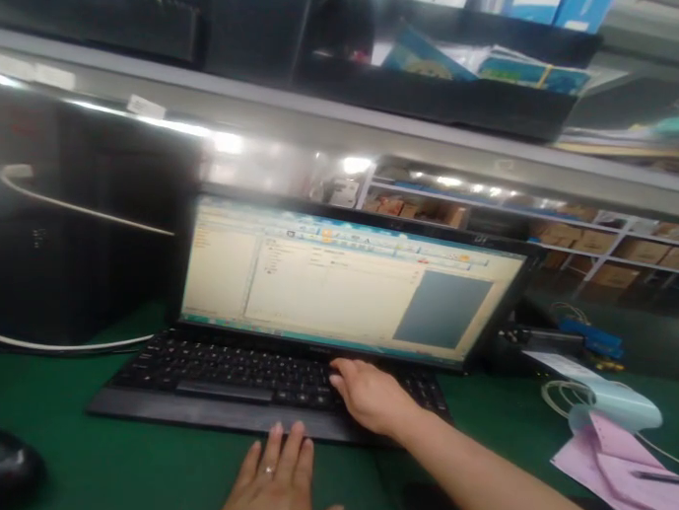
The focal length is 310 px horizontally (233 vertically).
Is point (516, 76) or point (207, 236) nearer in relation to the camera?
point (516, 76)

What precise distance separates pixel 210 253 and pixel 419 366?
15.66 inches

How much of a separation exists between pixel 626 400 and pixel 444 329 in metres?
0.270

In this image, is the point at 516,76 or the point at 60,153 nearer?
the point at 516,76

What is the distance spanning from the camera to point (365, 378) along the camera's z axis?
0.381m

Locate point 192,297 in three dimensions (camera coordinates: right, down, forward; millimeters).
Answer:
(-199, 76, 418)

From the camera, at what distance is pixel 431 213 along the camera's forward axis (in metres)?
5.177

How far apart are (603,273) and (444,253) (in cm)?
694.9

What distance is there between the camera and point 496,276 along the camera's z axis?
402 mm

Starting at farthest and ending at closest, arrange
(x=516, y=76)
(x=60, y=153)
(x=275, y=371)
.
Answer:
(x=275, y=371)
(x=60, y=153)
(x=516, y=76)

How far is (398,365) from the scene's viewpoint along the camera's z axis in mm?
496

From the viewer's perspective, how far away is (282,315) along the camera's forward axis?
0.429 meters

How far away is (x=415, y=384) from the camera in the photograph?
0.464 m

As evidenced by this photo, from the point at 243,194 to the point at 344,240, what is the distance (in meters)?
0.139

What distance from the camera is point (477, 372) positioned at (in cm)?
58.6

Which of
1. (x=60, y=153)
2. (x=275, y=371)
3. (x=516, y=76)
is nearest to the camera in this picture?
(x=516, y=76)

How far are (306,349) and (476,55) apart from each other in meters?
0.502

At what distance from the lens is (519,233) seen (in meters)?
0.919

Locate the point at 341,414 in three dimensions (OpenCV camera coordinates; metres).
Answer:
(0.002, 0.263, 0.389)

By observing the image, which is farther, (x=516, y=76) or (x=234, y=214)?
(x=234, y=214)

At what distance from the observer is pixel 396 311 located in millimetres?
427

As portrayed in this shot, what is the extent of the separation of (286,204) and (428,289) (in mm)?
350

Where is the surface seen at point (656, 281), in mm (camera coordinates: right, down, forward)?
(7877, 885, 7926)
